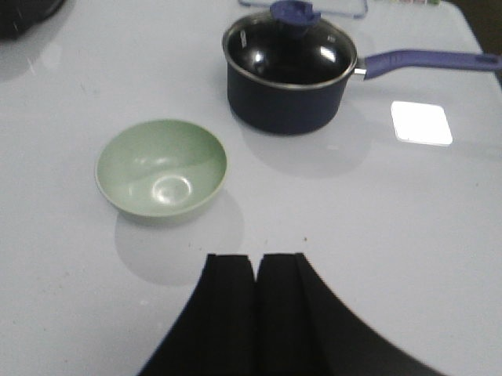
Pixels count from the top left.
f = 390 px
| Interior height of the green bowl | 0.05 m |
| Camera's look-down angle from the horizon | 52° |
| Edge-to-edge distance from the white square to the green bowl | 0.25 m |
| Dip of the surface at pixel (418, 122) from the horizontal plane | 1° |
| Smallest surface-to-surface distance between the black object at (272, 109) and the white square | 0.09 m |
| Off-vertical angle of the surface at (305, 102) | 6° |
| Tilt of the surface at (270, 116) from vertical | 5° |
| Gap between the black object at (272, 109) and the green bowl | 0.08 m |
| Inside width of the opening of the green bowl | 0.13 m |
